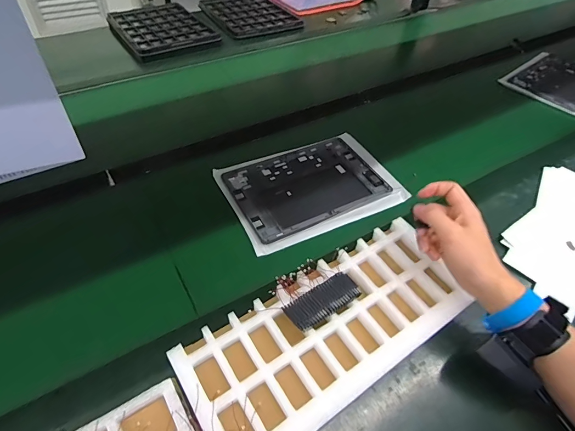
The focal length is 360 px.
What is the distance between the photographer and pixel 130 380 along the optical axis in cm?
40.1

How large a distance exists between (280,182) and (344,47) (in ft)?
2.327

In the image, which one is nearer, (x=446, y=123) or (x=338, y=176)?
(x=338, y=176)

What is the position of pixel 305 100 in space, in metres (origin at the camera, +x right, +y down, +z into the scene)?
(0.056, -0.367, 1.146)

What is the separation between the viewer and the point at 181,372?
1.271 ft

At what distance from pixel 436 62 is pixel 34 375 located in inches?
55.78

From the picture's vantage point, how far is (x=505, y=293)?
0.397m

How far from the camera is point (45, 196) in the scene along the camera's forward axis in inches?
22.36

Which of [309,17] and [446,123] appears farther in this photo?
[309,17]

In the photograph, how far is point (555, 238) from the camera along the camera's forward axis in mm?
580

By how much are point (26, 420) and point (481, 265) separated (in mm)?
515

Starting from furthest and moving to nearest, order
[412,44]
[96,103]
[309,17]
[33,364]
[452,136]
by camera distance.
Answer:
[412,44] > [309,17] > [452,136] > [96,103] > [33,364]

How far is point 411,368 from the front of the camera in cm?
43.3

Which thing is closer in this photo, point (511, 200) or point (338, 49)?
point (511, 200)

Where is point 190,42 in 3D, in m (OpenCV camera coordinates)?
(-0.251, -0.447, 0.920)

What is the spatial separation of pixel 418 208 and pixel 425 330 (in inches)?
5.84

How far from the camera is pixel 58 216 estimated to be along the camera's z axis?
21.88 inches

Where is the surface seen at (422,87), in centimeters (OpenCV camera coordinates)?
(35.7, -34.0, 96.6)

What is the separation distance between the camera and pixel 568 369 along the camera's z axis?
37.7 centimetres

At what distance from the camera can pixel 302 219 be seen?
0.578 m

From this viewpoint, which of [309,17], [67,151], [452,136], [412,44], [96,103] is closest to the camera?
[67,151]

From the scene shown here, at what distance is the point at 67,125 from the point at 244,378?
408mm

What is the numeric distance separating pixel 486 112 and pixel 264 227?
69.5 cm
